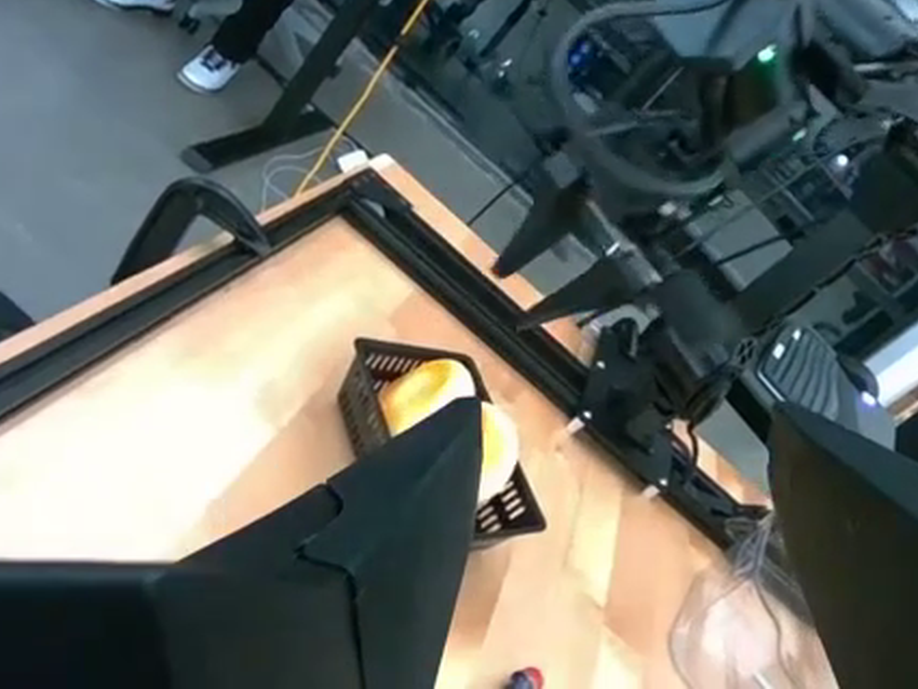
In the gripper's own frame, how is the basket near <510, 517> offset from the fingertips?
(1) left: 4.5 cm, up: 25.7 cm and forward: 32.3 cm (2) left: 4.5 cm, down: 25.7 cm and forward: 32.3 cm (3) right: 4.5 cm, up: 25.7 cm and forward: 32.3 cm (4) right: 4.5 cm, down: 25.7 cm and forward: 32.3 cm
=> 2
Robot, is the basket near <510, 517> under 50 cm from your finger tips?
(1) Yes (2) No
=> 1
